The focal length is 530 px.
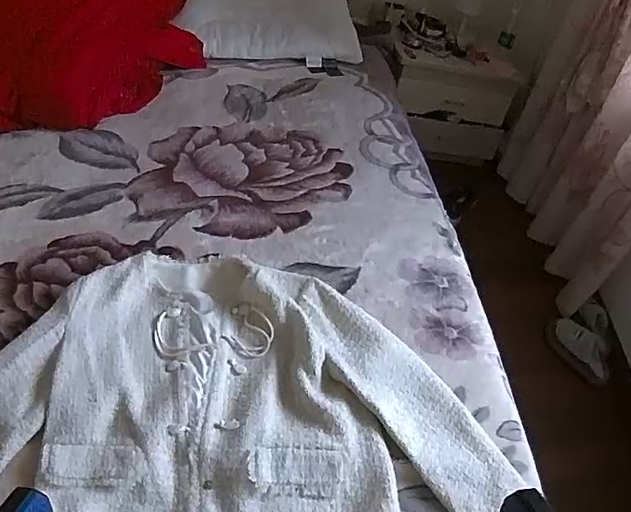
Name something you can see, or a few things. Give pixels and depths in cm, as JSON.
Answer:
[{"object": "pillow", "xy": [273, 21], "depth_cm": 142.3}, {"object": "floral blanket", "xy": [264, 171], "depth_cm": 114.1}, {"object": "red quilt", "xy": [41, 26], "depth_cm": 103.5}]

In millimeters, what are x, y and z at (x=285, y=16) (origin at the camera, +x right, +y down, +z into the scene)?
(-82, -719, 1440)

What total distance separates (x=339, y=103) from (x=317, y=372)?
808 mm

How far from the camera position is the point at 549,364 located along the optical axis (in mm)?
1439

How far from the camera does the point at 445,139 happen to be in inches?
72.85

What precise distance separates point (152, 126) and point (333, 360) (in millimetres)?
739

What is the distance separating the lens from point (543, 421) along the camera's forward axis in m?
1.31

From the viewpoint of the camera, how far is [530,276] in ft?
5.42

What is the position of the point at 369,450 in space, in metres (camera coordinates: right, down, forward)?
(0.082, 0.287, 0.735)

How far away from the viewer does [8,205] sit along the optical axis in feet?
3.14

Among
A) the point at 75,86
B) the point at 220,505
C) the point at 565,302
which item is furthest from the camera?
the point at 565,302

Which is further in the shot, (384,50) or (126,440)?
(384,50)

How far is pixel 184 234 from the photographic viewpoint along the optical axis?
982 mm

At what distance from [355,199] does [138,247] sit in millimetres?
470

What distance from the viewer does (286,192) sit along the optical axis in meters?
1.11

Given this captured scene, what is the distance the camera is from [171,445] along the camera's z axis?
69.4cm

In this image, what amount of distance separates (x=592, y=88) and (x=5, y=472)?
5.482ft

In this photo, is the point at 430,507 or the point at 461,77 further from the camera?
the point at 461,77
